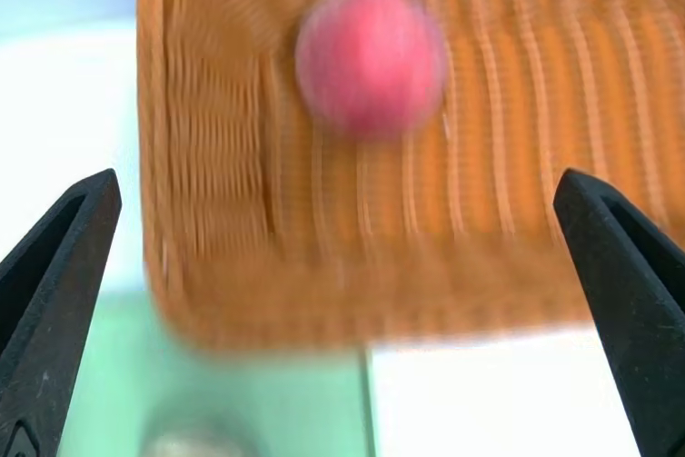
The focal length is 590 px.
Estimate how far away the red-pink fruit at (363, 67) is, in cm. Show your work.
Actual size ≈ 6.7 cm
Endpoints: (308, 108), (433, 18)
Size in pixels = sqrt((433 - 308)^2 + (108 - 18)^2) = 154 px
Depth = focal length * actual size / size in pixels = 590 * 6.7 / 154 = 25.7 cm
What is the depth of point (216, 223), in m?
0.28
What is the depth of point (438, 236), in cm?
30.1
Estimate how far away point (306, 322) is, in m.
0.23
